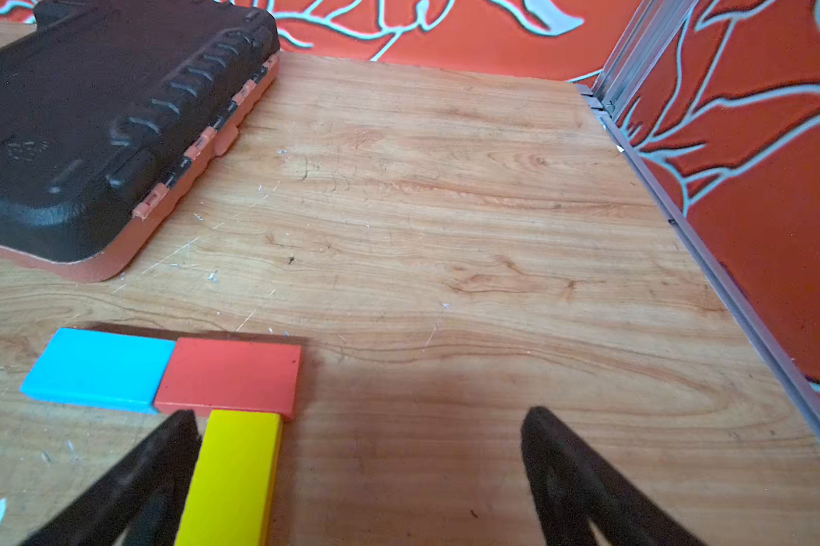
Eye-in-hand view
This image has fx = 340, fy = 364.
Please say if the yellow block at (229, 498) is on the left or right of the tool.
Left.
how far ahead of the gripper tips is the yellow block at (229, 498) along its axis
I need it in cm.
1.3 cm.
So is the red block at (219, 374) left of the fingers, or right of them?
Left.
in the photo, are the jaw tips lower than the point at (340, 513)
No.
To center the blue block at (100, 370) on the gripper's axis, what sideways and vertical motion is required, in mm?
Left: 120 mm, down: 35 mm.
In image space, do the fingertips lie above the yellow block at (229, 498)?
Yes.
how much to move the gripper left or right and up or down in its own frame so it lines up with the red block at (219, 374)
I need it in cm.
Left: 6.7 cm, down: 3.9 cm.
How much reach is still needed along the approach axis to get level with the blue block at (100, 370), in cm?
5.1 cm.
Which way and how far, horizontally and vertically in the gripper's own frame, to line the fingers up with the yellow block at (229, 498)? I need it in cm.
Left: 5.1 cm, down: 5.6 cm.
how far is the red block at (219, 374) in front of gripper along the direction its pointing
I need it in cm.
5.2 cm.
